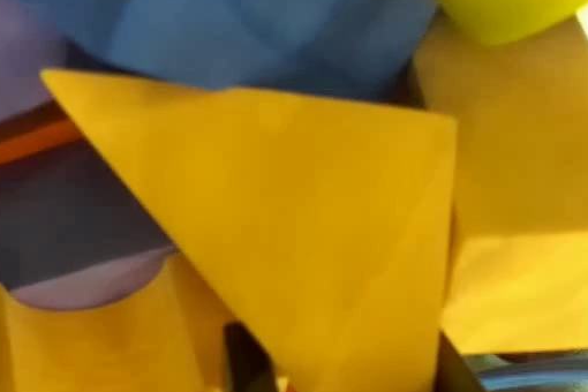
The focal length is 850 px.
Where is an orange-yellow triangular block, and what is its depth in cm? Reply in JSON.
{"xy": [291, 183], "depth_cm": 14.2}
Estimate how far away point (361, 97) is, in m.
0.156
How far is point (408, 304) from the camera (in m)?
0.141
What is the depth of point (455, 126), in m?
0.139
